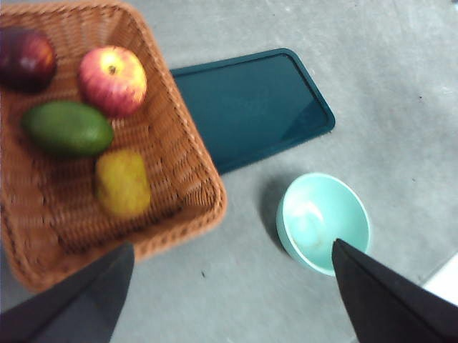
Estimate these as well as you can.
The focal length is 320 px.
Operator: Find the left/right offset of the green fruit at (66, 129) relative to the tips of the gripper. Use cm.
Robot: 16.2 centimeters to the left
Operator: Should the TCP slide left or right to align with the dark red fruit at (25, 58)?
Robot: left
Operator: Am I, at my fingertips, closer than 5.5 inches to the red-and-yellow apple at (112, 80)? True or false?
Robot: false
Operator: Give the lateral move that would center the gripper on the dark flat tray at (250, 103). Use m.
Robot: 0.023 meters to the right
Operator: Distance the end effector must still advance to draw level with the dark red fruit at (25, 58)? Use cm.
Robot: 23.6 centimeters
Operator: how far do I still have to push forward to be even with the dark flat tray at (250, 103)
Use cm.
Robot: 38.1 centimeters
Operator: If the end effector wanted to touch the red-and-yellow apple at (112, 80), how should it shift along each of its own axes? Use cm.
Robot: 12.6 centimeters to the left / 4.2 centimeters up / 24.2 centimeters forward
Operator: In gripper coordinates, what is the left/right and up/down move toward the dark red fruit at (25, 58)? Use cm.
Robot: 20.8 centimeters to the left / 6.4 centimeters up
